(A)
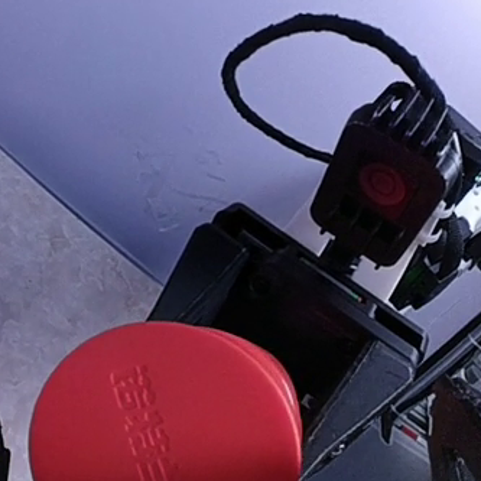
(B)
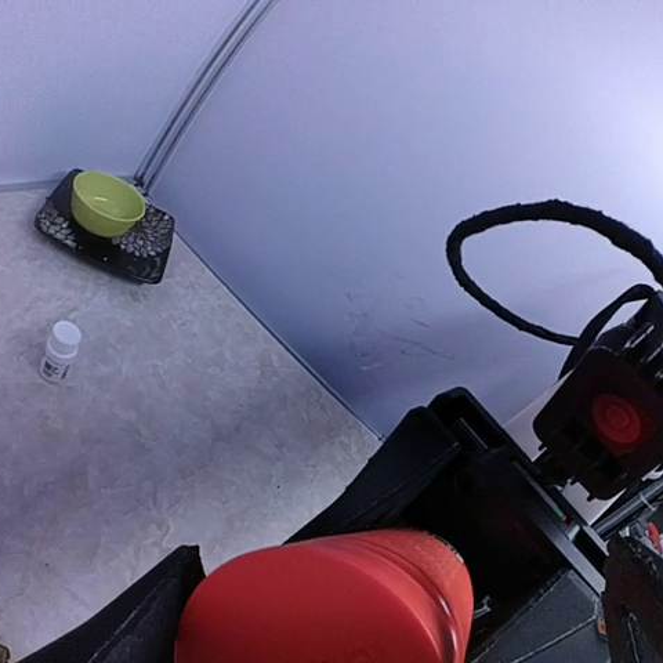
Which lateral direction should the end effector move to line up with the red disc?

right

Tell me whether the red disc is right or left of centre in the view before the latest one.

left

